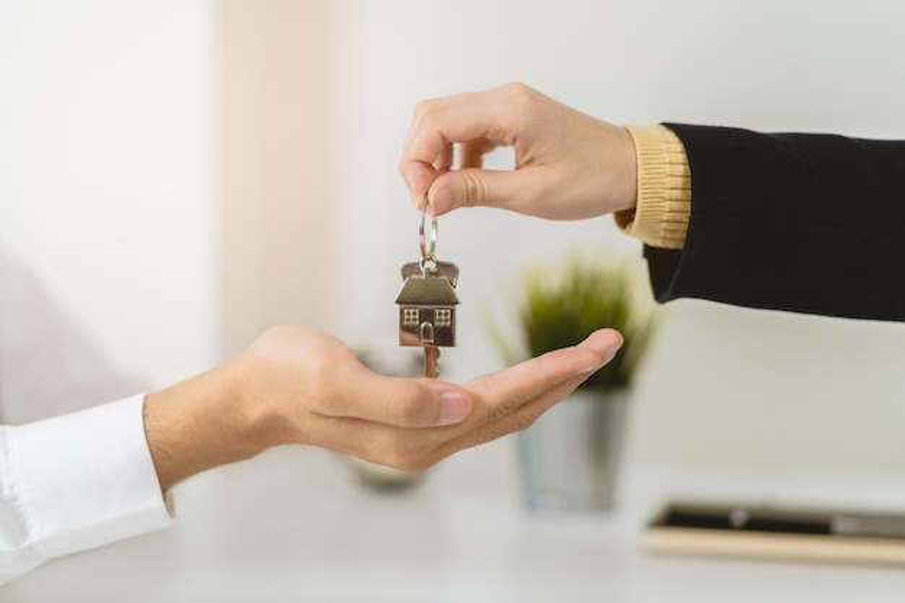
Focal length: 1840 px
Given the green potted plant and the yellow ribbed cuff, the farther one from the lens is the green potted plant.
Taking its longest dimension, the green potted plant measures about seven inches.
